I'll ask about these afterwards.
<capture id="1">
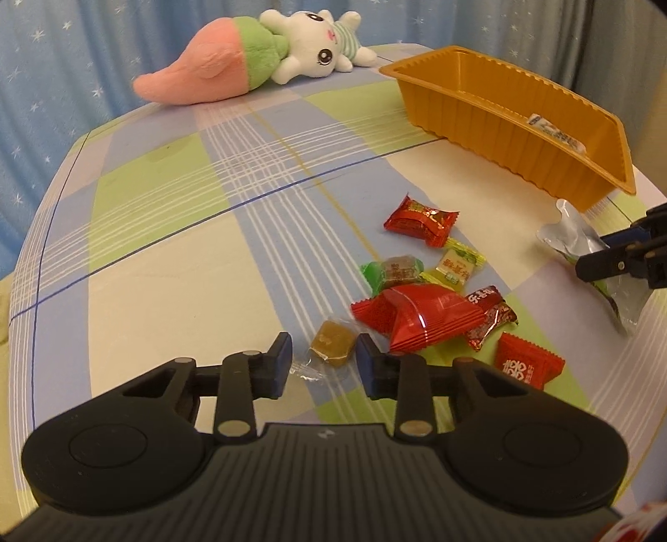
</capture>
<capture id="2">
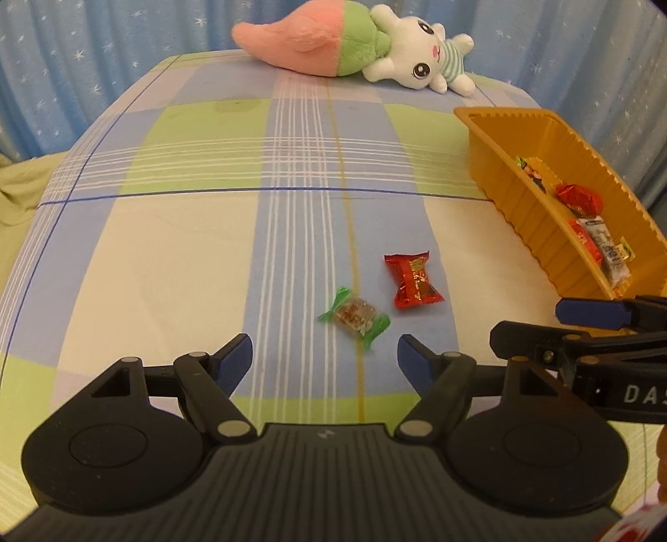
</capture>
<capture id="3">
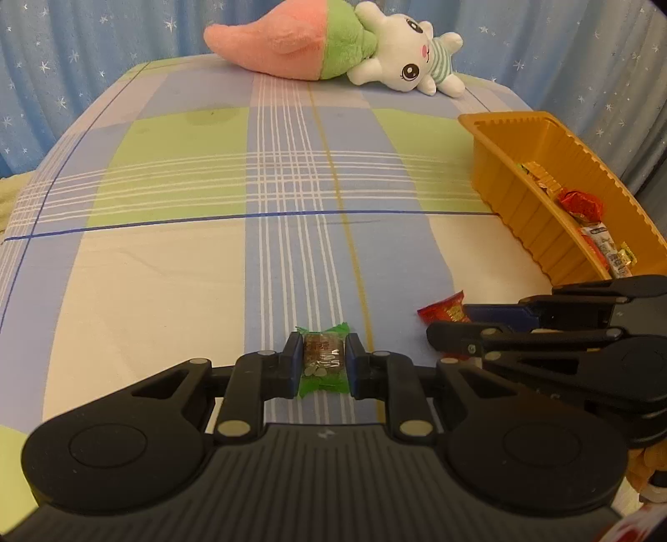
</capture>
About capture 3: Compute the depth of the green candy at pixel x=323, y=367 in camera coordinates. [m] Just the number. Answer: 0.136
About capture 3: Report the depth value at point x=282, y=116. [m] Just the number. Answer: 0.316
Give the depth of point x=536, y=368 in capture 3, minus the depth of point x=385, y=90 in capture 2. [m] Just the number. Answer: -0.312
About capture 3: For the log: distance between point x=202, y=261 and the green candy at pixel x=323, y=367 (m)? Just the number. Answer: 0.120
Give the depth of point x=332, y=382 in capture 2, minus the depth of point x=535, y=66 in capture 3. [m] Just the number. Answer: -0.387
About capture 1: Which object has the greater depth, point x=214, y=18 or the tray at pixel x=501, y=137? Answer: point x=214, y=18
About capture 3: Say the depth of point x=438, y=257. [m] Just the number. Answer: 0.228
